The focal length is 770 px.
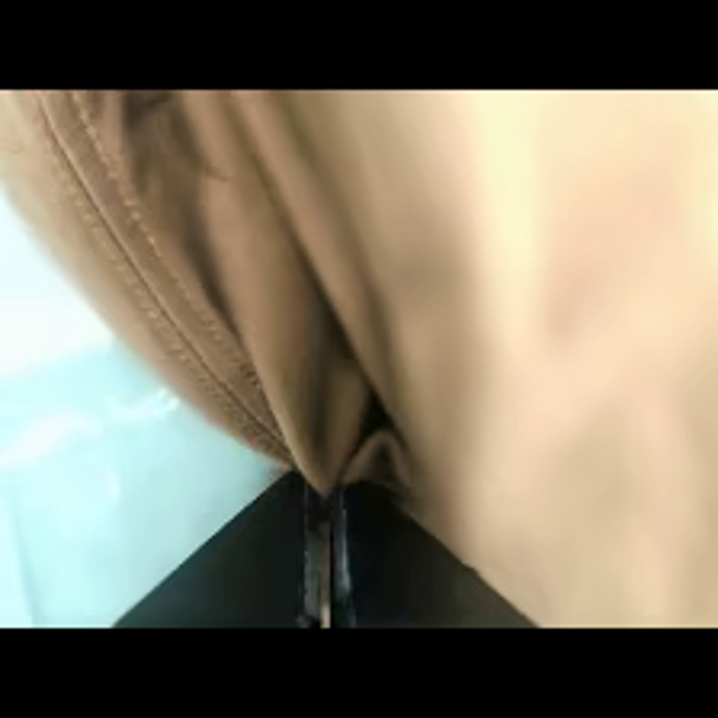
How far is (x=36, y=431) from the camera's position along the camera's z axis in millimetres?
177

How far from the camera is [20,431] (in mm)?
175

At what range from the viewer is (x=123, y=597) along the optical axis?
204mm

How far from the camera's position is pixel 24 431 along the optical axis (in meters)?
0.176
